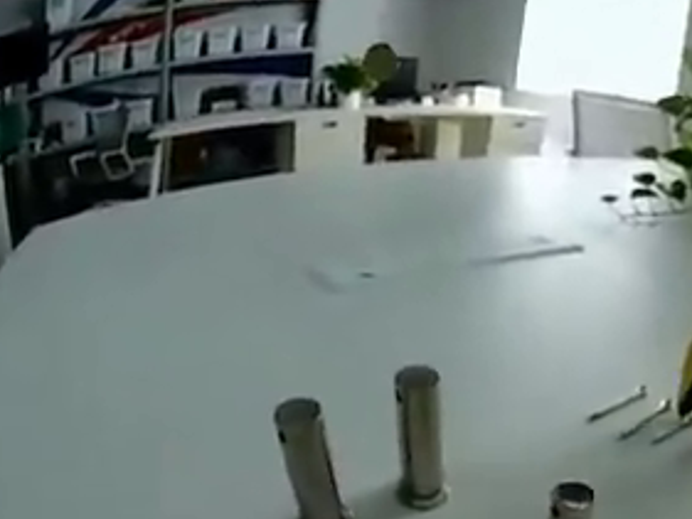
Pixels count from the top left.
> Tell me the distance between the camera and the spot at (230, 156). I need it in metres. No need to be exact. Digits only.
4.9
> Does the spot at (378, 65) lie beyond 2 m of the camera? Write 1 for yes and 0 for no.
1
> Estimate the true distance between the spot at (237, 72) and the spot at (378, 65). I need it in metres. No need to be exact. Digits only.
2.0
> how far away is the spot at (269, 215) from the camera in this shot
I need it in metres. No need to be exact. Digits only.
0.7
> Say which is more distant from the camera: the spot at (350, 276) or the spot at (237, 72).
spot at (237, 72)
